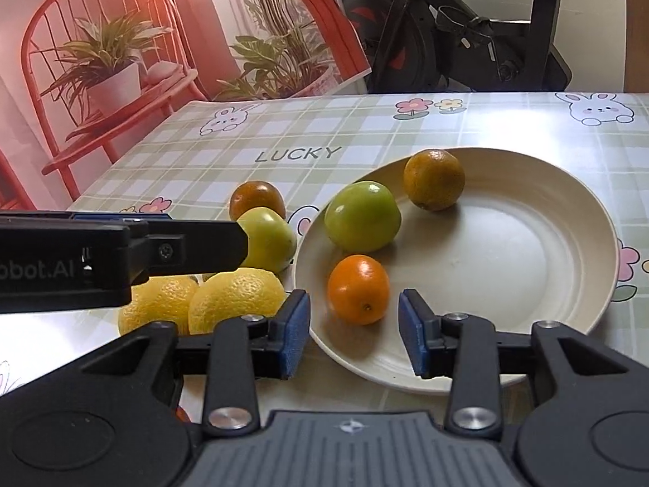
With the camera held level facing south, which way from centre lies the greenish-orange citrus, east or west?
West

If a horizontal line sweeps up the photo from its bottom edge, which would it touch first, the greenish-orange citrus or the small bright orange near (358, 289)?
The small bright orange

